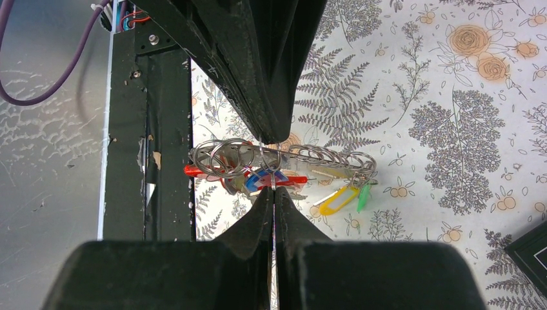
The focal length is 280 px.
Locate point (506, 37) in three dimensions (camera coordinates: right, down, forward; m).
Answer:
(0.249, -0.131, 0.299)

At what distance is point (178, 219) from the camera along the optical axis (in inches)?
12.97

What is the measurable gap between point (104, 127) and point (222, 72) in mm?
343

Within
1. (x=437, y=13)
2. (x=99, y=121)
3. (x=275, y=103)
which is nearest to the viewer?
(x=275, y=103)

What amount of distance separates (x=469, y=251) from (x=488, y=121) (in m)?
0.133

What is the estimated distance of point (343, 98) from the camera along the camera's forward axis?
32.2 centimetres

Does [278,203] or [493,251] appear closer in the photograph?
[278,203]

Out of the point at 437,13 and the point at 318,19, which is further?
the point at 437,13

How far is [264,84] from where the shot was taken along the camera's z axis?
0.116 metres

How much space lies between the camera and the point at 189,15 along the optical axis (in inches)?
3.72

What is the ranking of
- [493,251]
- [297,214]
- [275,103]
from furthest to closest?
[493,251], [275,103], [297,214]

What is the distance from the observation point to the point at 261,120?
0.432ft

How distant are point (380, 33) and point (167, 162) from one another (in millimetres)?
304

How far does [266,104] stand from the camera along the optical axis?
12.3 cm

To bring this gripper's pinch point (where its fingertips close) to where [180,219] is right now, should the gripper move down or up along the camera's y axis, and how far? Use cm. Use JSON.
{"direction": "down", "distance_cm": 5.4}

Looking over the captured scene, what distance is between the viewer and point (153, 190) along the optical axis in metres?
0.344

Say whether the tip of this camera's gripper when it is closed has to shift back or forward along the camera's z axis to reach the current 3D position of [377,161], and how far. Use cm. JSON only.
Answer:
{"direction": "forward", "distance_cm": 14.9}

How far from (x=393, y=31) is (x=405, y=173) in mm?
170

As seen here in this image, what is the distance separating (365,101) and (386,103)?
2.2cm

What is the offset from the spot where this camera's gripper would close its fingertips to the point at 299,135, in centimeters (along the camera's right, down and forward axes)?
(2.8, -4.5, 17.3)

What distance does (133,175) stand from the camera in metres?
0.353

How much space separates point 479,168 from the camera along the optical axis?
0.904ft

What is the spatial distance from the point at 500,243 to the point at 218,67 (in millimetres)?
298

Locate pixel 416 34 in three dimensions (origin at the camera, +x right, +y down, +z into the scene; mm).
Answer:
(163, -143, 321)

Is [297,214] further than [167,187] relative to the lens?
No

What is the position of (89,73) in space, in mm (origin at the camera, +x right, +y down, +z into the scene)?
(-277, -125, 411)

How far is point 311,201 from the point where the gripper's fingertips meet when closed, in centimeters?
16.1
